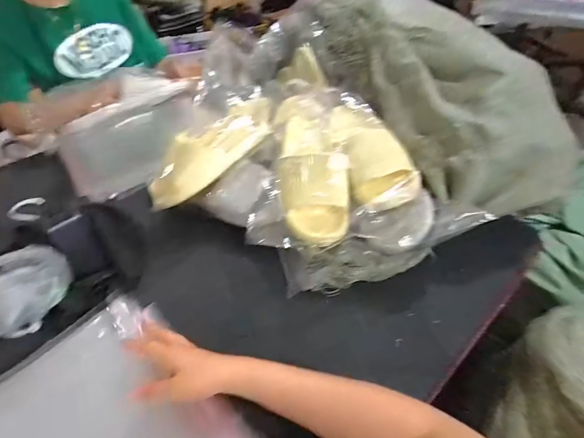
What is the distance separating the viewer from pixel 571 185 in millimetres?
820

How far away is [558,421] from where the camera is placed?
1.569ft

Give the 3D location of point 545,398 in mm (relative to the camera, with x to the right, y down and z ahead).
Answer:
(354, 253, 501)

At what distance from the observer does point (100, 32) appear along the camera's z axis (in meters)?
0.92

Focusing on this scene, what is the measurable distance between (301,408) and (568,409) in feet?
1.20

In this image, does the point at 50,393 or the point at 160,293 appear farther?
the point at 160,293

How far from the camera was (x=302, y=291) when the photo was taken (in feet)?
1.68

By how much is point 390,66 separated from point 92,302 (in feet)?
2.24

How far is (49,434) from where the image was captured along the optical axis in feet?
1.16

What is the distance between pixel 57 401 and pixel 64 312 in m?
0.13

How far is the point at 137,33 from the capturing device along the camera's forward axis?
1051 mm

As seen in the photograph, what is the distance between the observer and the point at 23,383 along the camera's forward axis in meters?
0.39

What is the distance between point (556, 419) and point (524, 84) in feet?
2.04

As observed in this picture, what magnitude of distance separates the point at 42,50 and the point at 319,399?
1.09 m

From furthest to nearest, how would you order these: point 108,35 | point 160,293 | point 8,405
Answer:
point 108,35
point 160,293
point 8,405

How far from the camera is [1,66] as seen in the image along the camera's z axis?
79.8 centimetres

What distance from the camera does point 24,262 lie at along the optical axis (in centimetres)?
47.1

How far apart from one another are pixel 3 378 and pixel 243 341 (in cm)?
31.7

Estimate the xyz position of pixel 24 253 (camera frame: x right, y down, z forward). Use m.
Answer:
(-0.416, 0.055, 0.483)

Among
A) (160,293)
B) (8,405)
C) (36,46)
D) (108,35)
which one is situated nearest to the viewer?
(8,405)

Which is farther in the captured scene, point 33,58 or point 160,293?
point 33,58

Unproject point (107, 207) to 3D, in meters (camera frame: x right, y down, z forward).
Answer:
(-0.373, -0.022, 0.639)
